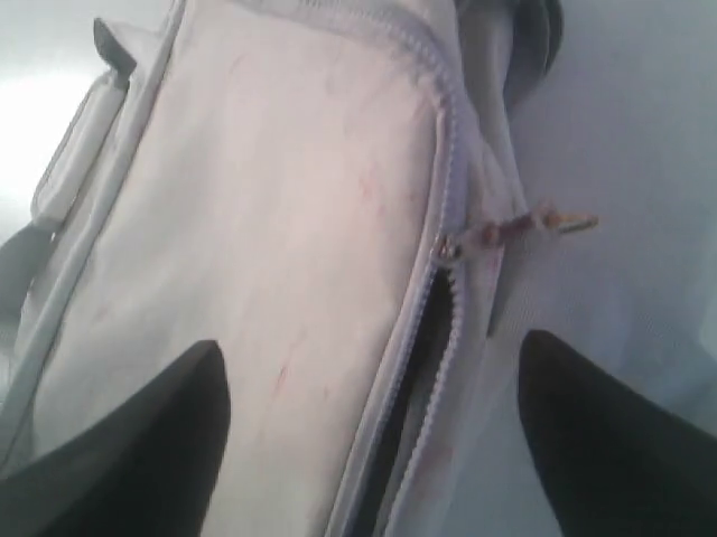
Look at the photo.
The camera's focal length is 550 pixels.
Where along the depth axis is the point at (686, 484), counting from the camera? 63 mm
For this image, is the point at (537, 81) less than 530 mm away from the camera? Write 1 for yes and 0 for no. 1
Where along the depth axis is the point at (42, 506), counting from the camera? 64 mm
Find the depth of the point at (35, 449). 302 mm
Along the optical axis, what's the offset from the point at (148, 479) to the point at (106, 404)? 195 mm
